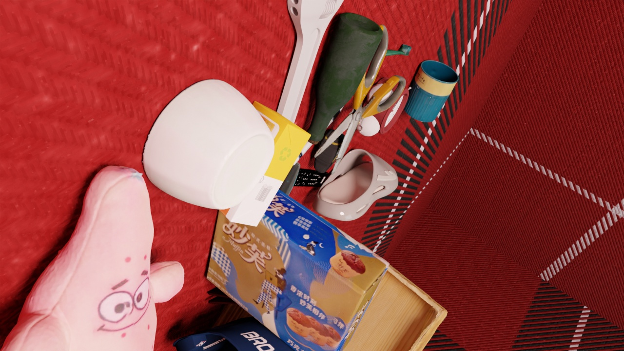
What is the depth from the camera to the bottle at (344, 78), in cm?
56.0
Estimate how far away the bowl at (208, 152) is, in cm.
40.4
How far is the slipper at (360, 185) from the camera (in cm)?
83.3
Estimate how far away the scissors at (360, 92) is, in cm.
66.5
